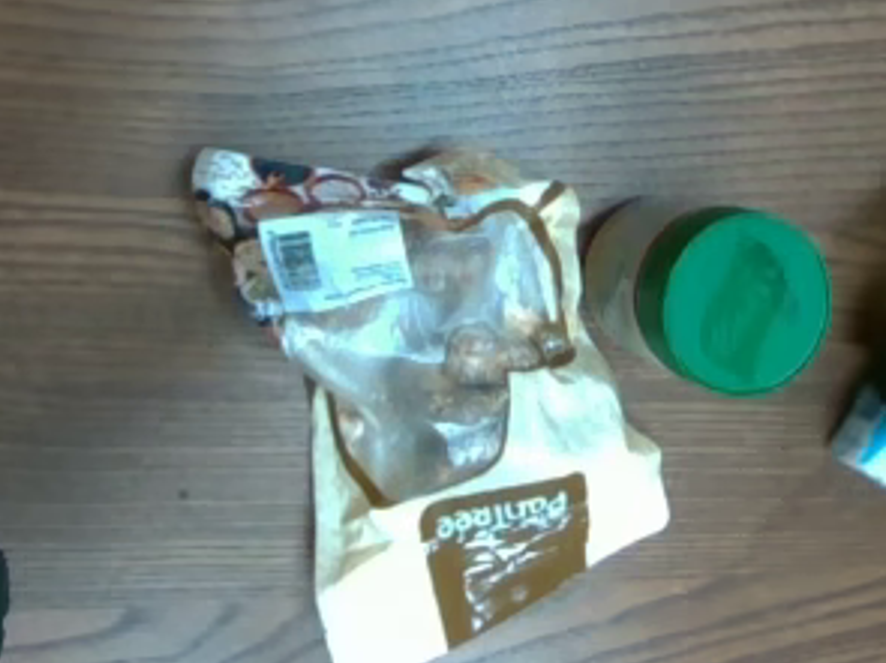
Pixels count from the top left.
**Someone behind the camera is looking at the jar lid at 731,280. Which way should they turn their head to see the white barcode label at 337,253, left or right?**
left

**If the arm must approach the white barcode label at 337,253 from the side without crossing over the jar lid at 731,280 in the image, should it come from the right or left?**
left

